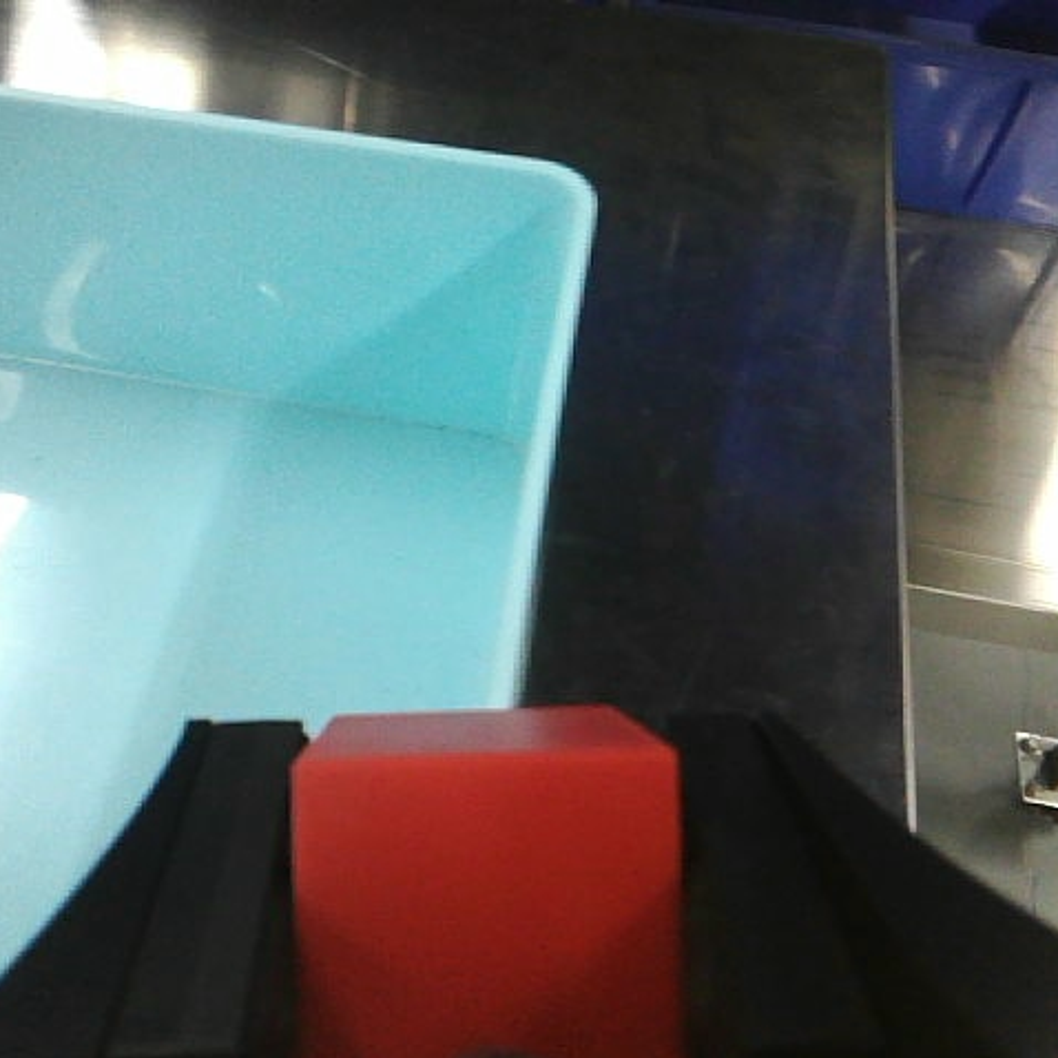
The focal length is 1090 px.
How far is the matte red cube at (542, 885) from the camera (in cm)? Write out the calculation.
Actual span ≈ 3.3 cm
Edge pixels: (293, 890), (683, 883)
Span in the image = √((683 - 293)² + (890 - 883)²) = 390 px
Distance = focal length · actual span / span in the image = 1090 · 3.3 / 390 = 9.2 cm
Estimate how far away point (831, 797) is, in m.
0.094
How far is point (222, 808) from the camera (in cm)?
9.5
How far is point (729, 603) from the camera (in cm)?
32.6
